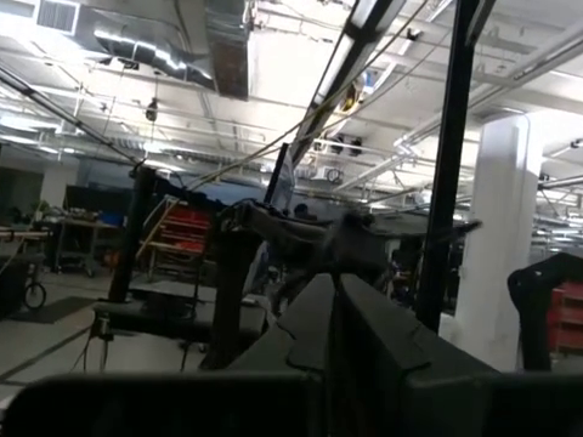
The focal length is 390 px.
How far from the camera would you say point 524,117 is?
3.579 metres

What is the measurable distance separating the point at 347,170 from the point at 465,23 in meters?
4.809

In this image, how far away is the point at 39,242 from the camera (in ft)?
16.413

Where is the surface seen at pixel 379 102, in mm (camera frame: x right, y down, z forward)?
(933, -1227, 4151)

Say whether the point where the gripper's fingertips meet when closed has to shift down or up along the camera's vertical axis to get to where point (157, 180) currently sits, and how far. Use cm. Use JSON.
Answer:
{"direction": "up", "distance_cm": 13.5}

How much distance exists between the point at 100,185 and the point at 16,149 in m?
1.076

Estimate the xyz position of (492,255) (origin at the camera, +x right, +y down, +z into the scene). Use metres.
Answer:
(1.857, 0.343, 3.573)

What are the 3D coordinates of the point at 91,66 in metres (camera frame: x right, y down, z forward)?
(-2.284, -1.742, 4.537)

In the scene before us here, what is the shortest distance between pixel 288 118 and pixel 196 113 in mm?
1316

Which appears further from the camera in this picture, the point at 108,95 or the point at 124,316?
the point at 108,95

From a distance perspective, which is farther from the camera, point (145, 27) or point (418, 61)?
point (145, 27)

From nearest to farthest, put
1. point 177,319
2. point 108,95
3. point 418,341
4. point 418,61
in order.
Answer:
point 418,341
point 177,319
point 418,61
point 108,95

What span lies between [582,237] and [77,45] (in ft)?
21.626

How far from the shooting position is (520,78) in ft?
9.951

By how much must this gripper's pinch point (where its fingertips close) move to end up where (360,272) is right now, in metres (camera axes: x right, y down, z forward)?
(0.056, 0.034, 0.282)

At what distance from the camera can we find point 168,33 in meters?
3.752

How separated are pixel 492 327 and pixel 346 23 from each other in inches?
114.70

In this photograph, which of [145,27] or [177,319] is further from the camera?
[145,27]

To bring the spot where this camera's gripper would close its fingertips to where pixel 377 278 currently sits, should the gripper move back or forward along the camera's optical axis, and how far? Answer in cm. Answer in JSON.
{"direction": "forward", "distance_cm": 28.9}

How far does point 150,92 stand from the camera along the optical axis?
504.0 centimetres

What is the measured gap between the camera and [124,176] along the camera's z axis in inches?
225.01

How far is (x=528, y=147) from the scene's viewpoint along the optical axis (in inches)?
141.27

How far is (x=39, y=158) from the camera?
5374 millimetres

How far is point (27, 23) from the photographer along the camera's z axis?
355.7 centimetres

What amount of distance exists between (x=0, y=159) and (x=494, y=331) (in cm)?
610.8

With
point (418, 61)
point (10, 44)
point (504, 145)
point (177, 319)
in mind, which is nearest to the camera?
point (177, 319)

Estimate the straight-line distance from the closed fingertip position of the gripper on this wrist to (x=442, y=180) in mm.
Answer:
682
